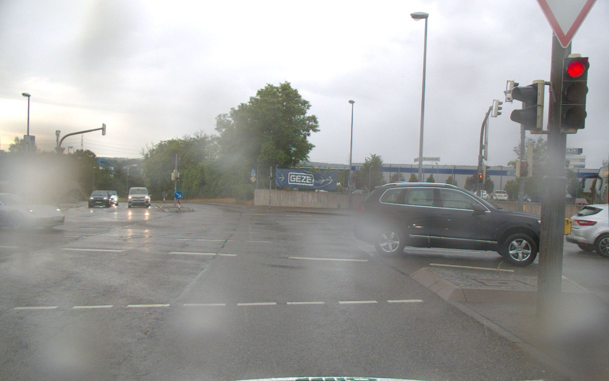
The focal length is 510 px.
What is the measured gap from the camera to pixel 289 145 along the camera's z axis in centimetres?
4888

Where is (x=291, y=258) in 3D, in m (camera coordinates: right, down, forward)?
(-0.41, 1.51, 11.49)

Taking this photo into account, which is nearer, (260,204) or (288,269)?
(288,269)

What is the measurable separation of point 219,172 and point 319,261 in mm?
60925

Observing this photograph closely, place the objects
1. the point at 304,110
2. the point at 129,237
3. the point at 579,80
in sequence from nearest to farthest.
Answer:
the point at 579,80, the point at 129,237, the point at 304,110

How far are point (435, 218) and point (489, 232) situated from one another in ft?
4.16

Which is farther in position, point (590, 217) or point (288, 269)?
point (590, 217)

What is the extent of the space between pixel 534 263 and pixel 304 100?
40132 mm

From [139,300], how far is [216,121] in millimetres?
52137

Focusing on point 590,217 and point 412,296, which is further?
point 590,217

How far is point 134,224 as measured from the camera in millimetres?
22852

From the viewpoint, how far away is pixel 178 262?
10.8 meters

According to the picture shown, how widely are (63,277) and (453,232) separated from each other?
26.6 feet

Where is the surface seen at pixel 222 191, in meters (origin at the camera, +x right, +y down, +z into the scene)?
(-11.59, 0.52, 68.32)

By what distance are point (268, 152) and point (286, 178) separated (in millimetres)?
4482

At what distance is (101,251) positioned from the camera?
41.0ft

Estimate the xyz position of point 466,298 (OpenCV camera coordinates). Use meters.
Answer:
(2.23, 1.51, 7.27)

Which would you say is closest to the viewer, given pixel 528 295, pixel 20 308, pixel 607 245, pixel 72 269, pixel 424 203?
pixel 20 308

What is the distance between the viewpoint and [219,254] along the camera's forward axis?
12.2m

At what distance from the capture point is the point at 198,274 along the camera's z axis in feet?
30.4

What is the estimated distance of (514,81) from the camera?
21.3ft

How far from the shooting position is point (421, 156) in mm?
19866

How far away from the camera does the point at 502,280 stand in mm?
8251
